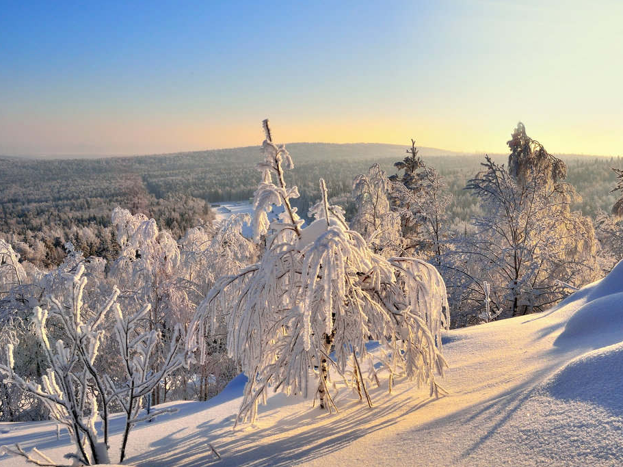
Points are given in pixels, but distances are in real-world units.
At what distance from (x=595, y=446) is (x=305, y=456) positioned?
6.34 feet

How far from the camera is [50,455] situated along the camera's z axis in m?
3.62

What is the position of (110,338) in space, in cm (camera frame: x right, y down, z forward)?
(-658, 342, 1258)

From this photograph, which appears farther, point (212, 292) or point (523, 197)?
point (523, 197)

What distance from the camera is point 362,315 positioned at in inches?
152

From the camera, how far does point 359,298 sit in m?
4.02

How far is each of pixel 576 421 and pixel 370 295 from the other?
203 cm

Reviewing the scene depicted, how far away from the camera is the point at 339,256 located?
132 inches

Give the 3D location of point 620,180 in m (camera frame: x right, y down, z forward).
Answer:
(11.04, -1.89, 15.19)

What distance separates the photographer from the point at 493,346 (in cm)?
492

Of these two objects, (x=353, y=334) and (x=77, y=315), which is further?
(x=353, y=334)

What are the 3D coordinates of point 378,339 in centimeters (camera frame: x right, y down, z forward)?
(69, 111, 424)

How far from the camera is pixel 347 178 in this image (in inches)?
3133

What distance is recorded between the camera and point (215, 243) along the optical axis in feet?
49.0

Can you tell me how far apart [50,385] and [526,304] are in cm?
1168

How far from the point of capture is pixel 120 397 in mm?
3043

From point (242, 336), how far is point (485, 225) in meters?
10.3

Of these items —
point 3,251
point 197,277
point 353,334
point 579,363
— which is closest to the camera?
point 579,363

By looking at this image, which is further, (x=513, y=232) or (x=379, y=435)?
(x=513, y=232)

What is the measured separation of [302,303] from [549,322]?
3550 mm

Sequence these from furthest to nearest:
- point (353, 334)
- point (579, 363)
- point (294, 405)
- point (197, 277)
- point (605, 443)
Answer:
point (197, 277)
point (294, 405)
point (353, 334)
point (579, 363)
point (605, 443)

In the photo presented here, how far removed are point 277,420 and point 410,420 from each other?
4.88ft

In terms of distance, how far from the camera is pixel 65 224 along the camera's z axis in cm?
5877
